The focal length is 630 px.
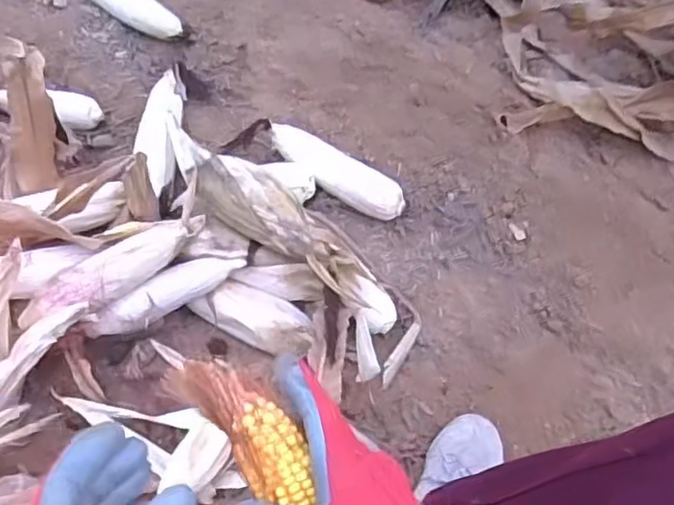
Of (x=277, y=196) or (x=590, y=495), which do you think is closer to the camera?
(x=590, y=495)

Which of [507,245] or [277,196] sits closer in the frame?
[277,196]

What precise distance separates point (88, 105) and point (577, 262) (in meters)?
0.731

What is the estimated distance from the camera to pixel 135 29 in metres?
0.988

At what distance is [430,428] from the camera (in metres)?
0.776

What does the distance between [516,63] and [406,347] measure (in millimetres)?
524

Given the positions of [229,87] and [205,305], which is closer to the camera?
[205,305]

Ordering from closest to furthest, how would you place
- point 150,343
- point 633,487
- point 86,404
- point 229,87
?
1. point 633,487
2. point 86,404
3. point 150,343
4. point 229,87

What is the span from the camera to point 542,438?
30.20 inches

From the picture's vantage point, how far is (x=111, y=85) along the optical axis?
97.2cm

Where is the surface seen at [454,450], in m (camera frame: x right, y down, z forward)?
(0.132, 0.225, 0.709)

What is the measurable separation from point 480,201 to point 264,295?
312mm

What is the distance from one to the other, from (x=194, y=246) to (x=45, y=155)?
252mm

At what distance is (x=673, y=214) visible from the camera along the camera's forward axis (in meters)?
0.899

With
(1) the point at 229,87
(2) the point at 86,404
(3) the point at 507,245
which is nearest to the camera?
(2) the point at 86,404

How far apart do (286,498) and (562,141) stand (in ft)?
2.468

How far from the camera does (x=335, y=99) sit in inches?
36.18

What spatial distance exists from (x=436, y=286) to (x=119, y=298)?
404 mm

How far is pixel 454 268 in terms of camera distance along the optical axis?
84.4cm

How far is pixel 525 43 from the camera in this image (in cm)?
109.4

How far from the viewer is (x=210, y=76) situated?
3.190 feet

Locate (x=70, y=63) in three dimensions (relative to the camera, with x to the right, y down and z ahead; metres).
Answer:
(-0.424, -0.299, 0.983)

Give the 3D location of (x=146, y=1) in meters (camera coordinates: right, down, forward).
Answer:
(-0.297, -0.386, 0.974)
